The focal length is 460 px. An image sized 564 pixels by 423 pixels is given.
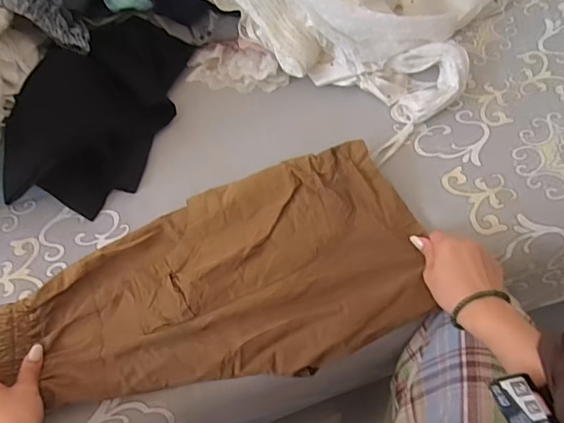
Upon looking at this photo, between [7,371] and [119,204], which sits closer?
[7,371]

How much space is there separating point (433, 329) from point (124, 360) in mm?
371

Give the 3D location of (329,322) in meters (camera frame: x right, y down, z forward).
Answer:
(0.052, 0.126, 0.524)

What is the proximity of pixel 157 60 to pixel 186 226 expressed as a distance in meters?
0.305

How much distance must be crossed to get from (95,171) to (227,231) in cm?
20.6

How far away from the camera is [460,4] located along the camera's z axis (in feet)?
2.494

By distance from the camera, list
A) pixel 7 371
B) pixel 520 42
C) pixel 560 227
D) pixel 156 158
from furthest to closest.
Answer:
pixel 520 42 > pixel 156 158 > pixel 560 227 > pixel 7 371

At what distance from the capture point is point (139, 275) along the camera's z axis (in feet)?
1.829

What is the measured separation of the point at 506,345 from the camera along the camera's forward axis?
458 millimetres

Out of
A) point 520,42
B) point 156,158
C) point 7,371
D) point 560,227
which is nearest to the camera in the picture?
point 7,371

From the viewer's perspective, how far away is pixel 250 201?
1.953 feet

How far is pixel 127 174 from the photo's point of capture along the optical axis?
64.6 centimetres

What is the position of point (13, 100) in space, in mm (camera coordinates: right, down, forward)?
(-364, -151, 600)

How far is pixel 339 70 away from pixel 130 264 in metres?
0.421

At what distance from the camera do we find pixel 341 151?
0.624 m

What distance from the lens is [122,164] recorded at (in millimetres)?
638

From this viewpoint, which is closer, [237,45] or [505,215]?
[505,215]

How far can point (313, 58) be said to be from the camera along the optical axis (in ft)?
2.267

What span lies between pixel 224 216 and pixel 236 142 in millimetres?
172

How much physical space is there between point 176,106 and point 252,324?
37.5cm

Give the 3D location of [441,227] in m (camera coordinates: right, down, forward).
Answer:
(0.204, 0.020, 0.603)

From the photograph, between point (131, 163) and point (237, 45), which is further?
point (237, 45)

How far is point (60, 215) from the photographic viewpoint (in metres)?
0.633
